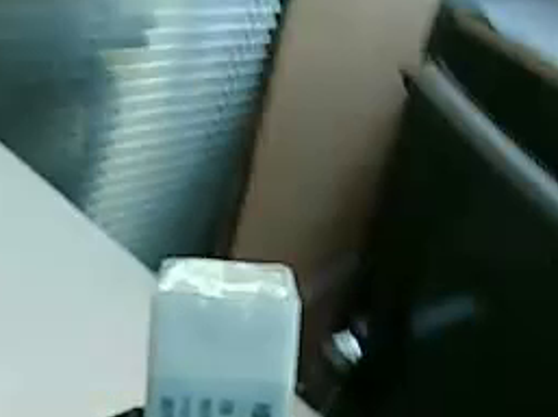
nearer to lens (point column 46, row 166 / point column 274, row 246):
Point column 46, row 166.
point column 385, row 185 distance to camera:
1.54 metres.
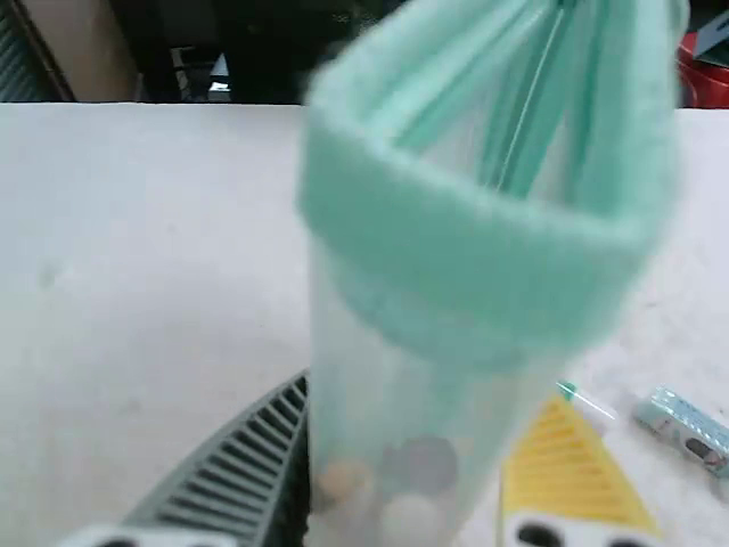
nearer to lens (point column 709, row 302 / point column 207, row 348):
Point column 207, row 348.
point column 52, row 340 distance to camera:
0.27 metres.
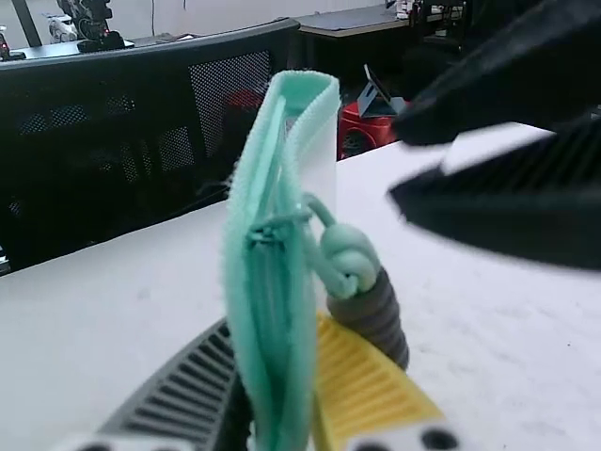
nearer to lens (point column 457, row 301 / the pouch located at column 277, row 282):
The pouch located at column 277, row 282.
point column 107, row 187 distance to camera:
0.58 metres.
